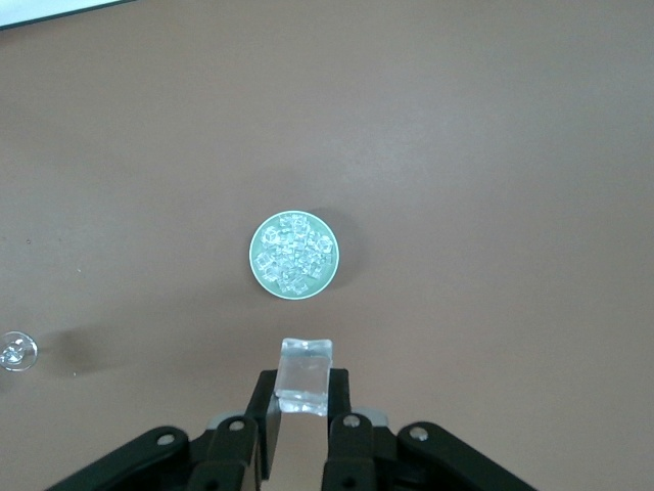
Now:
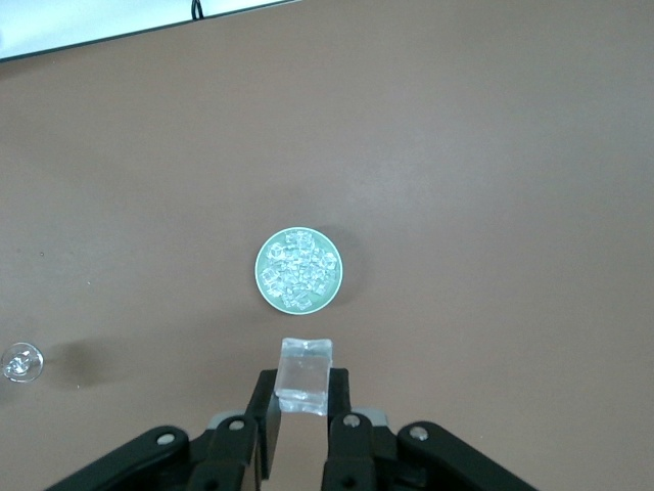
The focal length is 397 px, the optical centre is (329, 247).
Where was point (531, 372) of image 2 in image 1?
[529, 352]
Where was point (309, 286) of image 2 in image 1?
[305, 271]
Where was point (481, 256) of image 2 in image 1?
[480, 236]
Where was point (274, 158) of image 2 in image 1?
[266, 138]
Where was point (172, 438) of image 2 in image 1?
on the gripper
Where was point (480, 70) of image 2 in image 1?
[481, 41]
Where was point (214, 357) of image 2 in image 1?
[210, 343]
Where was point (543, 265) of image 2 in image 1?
[542, 245]
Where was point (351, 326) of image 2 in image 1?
[348, 310]
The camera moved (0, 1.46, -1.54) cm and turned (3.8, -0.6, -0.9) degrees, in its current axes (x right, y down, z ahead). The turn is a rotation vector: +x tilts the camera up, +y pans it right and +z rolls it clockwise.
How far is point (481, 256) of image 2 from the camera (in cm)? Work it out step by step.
Same point in image 1: (480, 236)
Lens distortion: small
Corrected for the turn = (480, 236) rotated by (-3.8, 0.6, 0.9) degrees = (485, 265)
Shift in y = 265 − 256 = 9 px, too small to triangulate
Depth ≈ 65.2 cm
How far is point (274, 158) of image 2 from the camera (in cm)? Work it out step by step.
Same point in image 1: (266, 138)
Lens distortion: small
Corrected for the turn = (266, 138) rotated by (-3.8, 0.6, 0.9) degrees = (273, 165)
Shift in y = 165 − 158 = 7 px, too small to triangulate
Depth ≈ 65.4 cm
